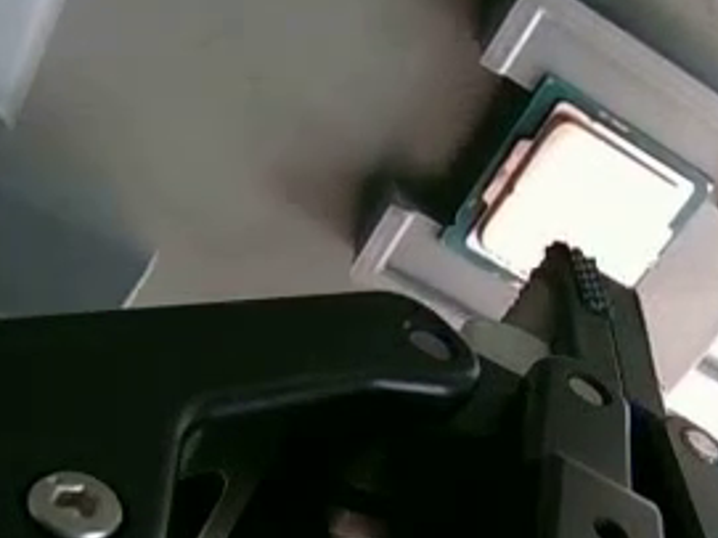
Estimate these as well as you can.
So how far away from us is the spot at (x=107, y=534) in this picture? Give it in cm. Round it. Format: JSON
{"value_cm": 8}
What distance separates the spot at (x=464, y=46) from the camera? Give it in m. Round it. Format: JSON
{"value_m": 0.20}
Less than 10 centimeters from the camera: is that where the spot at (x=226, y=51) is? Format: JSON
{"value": false}
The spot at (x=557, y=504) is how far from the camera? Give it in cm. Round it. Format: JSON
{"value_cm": 9}
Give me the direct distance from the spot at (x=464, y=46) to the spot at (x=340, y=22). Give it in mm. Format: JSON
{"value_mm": 23}
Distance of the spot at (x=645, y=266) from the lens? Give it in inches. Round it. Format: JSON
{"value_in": 8}
